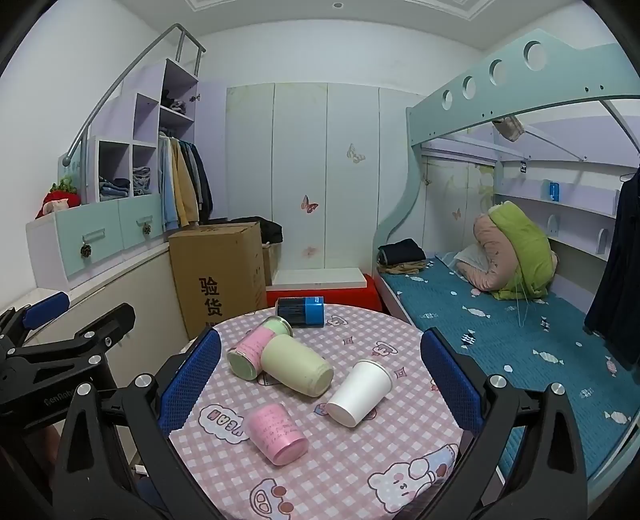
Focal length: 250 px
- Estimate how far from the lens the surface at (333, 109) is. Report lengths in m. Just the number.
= 1.59
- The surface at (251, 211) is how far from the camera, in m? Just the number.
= 1.79
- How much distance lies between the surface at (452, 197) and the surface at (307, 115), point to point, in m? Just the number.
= 1.32
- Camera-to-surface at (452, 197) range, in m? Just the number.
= 1.79
